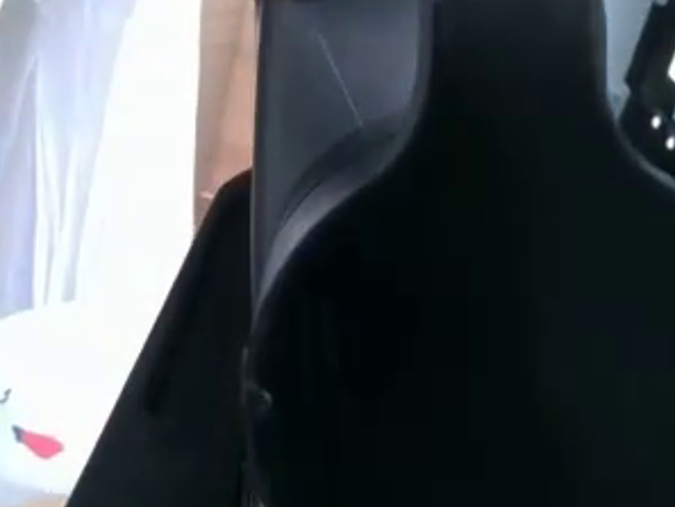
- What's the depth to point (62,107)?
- 0.450 meters
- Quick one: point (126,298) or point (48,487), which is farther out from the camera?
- point (126,298)
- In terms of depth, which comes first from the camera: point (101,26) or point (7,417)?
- point (7,417)
